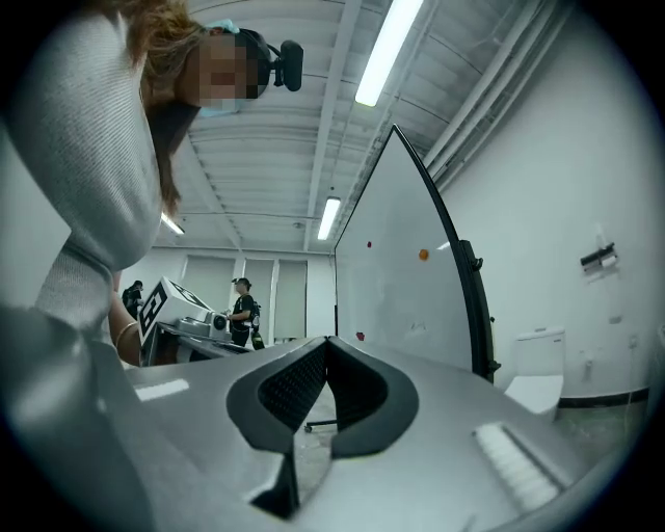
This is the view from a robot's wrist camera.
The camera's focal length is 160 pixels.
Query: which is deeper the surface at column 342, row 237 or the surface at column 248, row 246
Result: The surface at column 248, row 246.
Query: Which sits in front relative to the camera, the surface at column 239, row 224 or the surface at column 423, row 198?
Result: The surface at column 423, row 198.
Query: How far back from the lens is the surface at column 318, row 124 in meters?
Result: 1.27 m.
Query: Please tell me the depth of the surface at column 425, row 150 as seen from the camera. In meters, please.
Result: 1.44 m.
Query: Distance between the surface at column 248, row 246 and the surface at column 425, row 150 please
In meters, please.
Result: 3.83 m.
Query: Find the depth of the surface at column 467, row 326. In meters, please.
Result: 0.24 m.
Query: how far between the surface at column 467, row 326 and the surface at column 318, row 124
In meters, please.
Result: 1.88 m.
